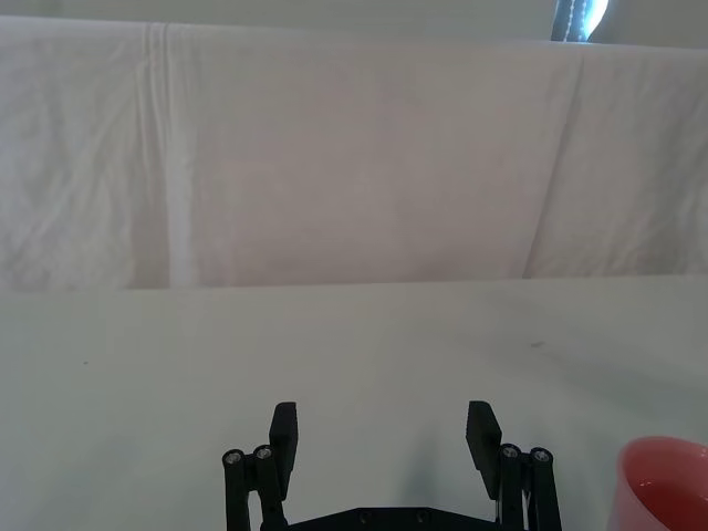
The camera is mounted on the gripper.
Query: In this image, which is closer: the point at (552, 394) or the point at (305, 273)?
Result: The point at (552, 394).
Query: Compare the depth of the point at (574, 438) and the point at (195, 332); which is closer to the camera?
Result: The point at (574, 438).
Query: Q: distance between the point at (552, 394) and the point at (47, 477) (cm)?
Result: 41 cm.
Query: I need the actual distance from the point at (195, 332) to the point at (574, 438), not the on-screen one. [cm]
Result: 37 cm.
